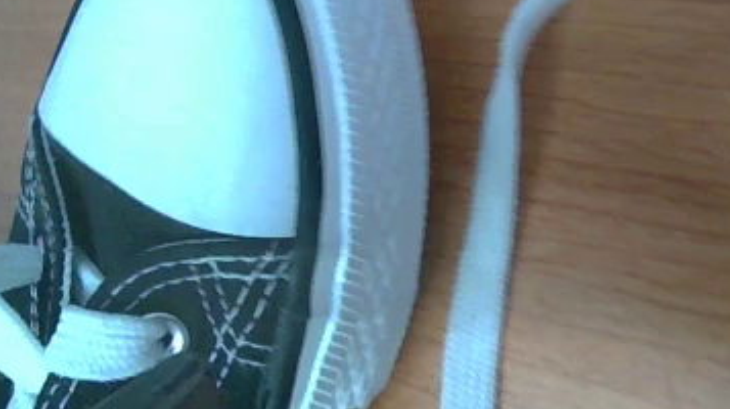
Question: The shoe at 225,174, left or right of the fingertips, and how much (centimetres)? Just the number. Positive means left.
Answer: +4.1

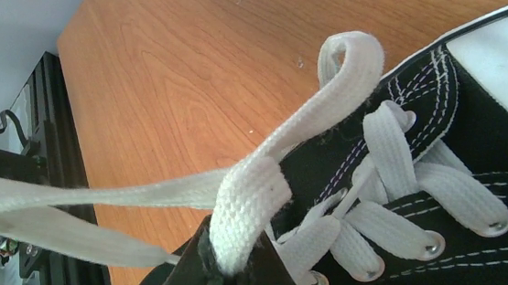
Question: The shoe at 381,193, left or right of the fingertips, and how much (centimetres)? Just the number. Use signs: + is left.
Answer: -4.4

